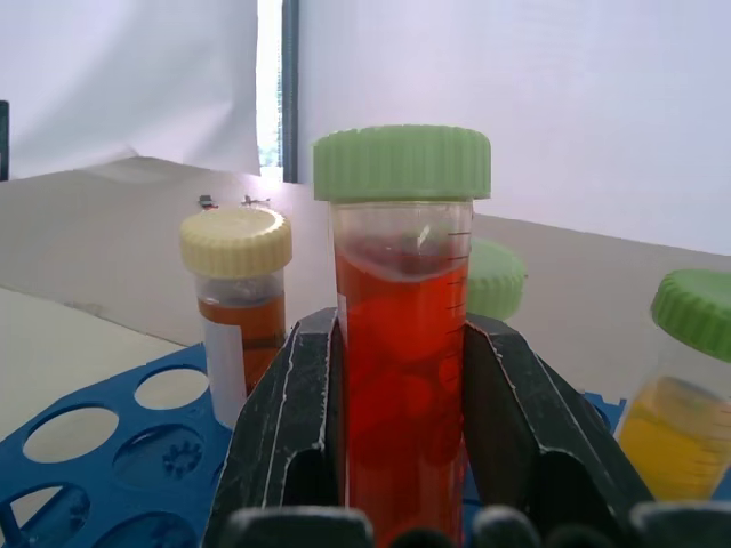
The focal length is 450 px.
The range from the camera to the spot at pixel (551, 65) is 0.716 m.
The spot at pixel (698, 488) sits 0.124 m from the camera.
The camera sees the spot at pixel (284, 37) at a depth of 0.858 m.
